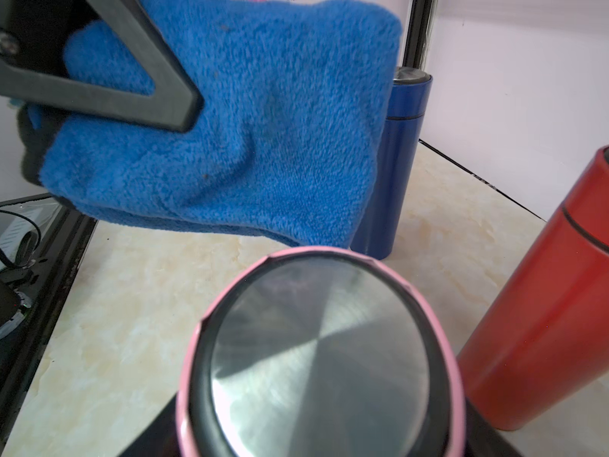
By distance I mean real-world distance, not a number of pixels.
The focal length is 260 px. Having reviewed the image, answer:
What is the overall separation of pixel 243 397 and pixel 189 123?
0.332 feet

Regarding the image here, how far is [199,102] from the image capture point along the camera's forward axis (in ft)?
0.364

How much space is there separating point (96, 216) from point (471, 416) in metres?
0.167

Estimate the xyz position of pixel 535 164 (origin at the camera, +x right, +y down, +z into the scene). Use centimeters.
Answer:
(39.7, -10.3, 42.3)

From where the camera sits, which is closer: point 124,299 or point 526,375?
point 526,375

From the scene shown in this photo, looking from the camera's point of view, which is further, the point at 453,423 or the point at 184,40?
the point at 184,40

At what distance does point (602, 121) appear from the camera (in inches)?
13.37

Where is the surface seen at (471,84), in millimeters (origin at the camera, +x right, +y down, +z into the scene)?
(343, -276, 507)

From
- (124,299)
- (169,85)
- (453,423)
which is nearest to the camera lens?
(453,423)

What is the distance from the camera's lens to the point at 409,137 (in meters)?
0.257

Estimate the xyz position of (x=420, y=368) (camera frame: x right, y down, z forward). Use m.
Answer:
(0.030, 0.034, 0.067)

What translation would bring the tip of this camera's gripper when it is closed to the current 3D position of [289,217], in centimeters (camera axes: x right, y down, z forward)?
(-1.1, -5.3, 3.5)

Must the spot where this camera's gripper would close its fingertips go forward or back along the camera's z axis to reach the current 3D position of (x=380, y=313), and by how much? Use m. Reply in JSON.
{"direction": "back", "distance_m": 0.022}

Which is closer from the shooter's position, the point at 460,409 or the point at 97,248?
the point at 460,409

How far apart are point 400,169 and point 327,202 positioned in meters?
0.182

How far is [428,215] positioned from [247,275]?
0.542 m

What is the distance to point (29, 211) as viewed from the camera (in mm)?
492

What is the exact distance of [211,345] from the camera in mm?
69

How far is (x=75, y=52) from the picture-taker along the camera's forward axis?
109mm

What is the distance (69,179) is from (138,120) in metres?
0.038

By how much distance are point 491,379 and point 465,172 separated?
1.521 ft

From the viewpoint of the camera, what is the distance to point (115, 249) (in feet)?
1.422

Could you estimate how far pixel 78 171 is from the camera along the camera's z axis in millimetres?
114

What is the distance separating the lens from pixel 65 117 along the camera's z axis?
11.7 cm

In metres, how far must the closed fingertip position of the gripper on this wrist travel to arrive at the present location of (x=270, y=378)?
0.036

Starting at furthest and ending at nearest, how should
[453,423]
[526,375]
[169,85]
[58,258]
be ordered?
[58,258] → [526,375] → [169,85] → [453,423]

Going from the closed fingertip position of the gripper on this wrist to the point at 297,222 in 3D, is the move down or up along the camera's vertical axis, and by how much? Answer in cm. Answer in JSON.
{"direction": "up", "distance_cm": 5.0}
